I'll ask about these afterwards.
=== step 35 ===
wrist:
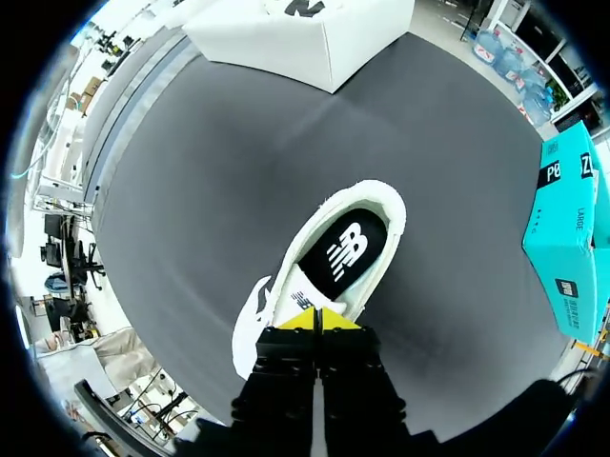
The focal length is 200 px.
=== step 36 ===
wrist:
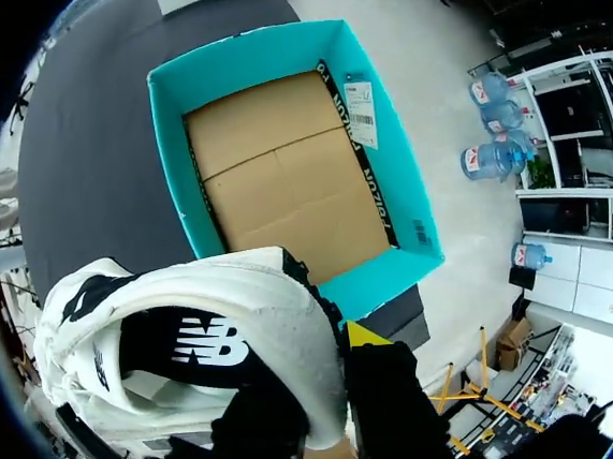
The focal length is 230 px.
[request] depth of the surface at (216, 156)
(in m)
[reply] The depth is 0.350 m.
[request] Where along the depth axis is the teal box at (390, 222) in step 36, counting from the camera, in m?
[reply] The depth is 0.379 m.
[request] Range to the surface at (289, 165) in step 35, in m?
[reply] It's about 0.256 m away.
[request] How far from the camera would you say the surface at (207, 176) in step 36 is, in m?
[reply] Roughly 0.350 m from the viewpoint.
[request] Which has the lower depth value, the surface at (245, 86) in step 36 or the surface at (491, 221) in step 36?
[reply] Going with the surface at (245, 86) in step 36.
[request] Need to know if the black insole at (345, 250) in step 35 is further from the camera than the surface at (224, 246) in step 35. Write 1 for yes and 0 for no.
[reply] 0
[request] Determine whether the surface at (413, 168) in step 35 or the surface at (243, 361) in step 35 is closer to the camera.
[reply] It looks like the surface at (243, 361) in step 35 is nearer.
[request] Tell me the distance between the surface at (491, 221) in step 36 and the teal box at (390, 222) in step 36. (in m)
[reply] Around 1.859 m, point to point.
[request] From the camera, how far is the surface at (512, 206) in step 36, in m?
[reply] Estimated at 1.582 m.
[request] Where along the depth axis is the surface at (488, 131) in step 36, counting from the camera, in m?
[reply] Estimated at 1.457 m.
